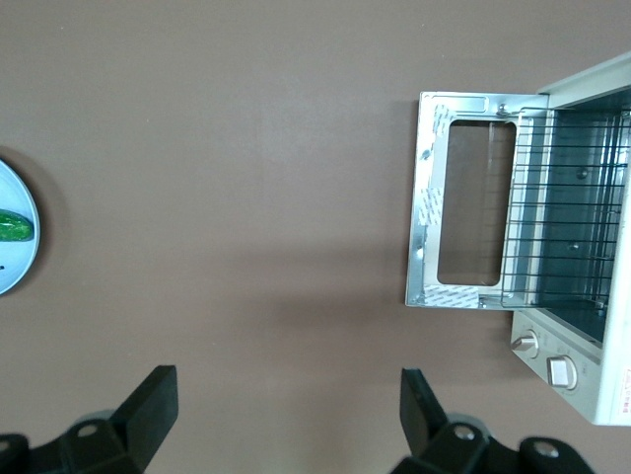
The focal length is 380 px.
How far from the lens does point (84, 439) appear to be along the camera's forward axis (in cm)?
9.1

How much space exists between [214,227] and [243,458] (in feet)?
1.238

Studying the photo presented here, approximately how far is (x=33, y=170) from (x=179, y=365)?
35.7cm

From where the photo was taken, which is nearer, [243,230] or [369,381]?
[243,230]

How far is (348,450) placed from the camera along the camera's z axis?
0.608 metres

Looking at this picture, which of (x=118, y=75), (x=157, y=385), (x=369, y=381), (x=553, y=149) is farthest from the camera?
(x=369, y=381)

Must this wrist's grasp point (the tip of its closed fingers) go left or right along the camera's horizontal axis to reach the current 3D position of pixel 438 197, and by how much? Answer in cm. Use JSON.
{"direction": "right", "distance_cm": 17.0}

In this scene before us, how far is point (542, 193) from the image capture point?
0.500m

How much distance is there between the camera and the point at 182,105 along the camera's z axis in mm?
527

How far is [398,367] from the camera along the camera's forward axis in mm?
587

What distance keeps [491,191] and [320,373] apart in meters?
0.374

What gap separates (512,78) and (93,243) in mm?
644

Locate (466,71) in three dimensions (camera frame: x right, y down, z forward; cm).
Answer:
(20.3, -22.9, 52.2)

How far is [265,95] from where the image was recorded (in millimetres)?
525

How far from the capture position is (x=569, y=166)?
49.2 cm

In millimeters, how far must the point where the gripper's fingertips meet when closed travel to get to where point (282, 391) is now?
478

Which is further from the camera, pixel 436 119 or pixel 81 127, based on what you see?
pixel 81 127

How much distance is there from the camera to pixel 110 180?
0.543 metres

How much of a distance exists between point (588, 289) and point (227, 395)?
0.553 m

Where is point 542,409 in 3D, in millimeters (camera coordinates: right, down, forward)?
(354, 272, 597)

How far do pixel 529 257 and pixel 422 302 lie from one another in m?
0.157

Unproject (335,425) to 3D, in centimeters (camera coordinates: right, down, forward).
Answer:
(2.5, 29.8, 60.1)

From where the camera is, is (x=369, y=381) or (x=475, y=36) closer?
(x=475, y=36)

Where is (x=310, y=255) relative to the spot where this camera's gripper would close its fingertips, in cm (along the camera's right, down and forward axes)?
(-0.5, -2.7, 40.5)

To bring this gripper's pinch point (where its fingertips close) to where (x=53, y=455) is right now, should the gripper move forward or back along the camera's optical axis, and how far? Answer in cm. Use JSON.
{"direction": "back", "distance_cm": 6.5}

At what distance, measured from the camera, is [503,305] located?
53.1cm

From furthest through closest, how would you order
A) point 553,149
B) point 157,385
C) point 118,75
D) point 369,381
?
point 369,381
point 118,75
point 553,149
point 157,385
